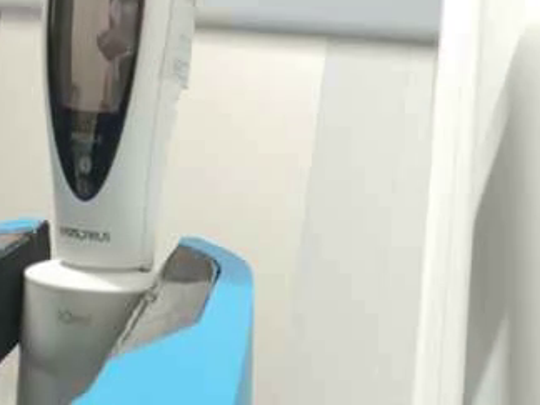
Say the depth of point (39, 197). 118.9 cm
What depth does the camera see point (185, 169) at? 115.9 cm
Need depth of point (489, 194) from the camera. 38.8 cm
Depth check: which is nearer the camera, point (89, 24) or point (212, 107)? Point (89, 24)
is point (339, 95) behind point (422, 364) depth-wise Yes
Estimate the distance that separates point (89, 24) and point (339, 95). 48.1 cm
